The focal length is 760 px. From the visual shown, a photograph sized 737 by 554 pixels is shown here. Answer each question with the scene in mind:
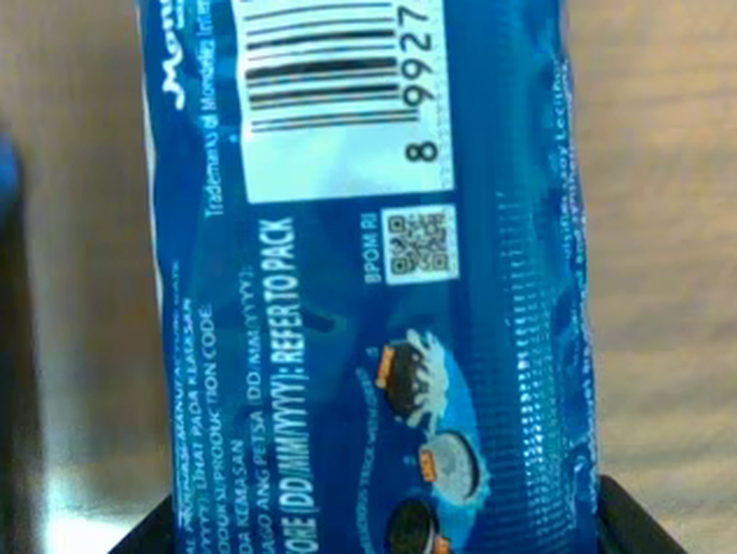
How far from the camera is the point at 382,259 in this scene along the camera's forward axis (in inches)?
2.64

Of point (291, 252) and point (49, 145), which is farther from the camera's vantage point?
point (49, 145)

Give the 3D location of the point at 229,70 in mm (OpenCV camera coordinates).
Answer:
(-13, -19, 68)

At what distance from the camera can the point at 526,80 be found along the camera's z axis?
7.1cm

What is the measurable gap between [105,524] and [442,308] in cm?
8.6

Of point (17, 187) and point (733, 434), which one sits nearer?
point (17, 187)

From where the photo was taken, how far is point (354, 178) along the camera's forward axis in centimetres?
6.7

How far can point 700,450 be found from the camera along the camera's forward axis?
0.475 feet

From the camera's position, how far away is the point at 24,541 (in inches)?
4.91

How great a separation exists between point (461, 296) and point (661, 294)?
0.087 metres

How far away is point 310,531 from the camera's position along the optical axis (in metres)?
0.068

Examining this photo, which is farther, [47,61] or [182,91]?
[47,61]

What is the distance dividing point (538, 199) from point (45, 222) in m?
0.085

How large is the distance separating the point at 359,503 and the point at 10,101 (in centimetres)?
9.1

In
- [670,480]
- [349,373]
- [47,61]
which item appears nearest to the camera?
[349,373]

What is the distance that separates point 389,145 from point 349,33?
0.011 metres

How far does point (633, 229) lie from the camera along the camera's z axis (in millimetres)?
140

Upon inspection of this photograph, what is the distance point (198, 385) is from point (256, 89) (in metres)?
0.027

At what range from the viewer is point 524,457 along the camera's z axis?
0.069m

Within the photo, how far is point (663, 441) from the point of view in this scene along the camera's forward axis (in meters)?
0.143

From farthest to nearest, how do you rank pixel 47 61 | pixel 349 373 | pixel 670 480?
1. pixel 670 480
2. pixel 47 61
3. pixel 349 373

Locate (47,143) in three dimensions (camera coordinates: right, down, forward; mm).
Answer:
(-51, -22, 121)

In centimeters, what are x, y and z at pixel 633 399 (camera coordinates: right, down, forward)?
(5.0, 2.3, 14.2)
